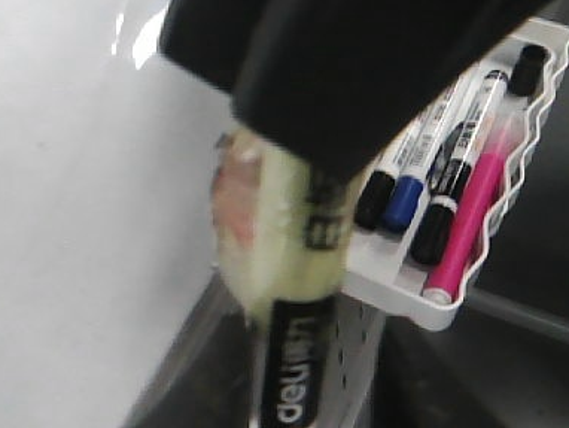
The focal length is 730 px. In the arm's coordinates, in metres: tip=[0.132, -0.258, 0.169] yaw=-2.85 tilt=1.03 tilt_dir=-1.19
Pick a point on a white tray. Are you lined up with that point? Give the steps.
White tray: at (548, 55)
Spot straight below the gripper: (314, 375)
Error right in the image ≈ 0.134 m
Error up in the image ≈ 0.331 m
Image right, in the arm's axes = (cos(yaw), sin(yaw)) = (cos(-2.85), sin(-2.85)) = (-0.958, -0.287)
Image up, in the arm's axes = (-sin(yaw), cos(yaw)) = (0.287, -0.958)
Move = error right * image right + error up * image up = 0.134 * (-0.958, -0.287) + 0.331 * (0.287, -0.958) = (-0.033, -0.356) m
Goal = tip + move = (0.132, -0.258) + (-0.033, -0.356) = (0.099, -0.614) m
Distance to move = sqrt((-0.033)^2 + (-0.356)^2) = 0.358 m
Lined up (within 0.02 m)? 0.358 >= 0.02, so no
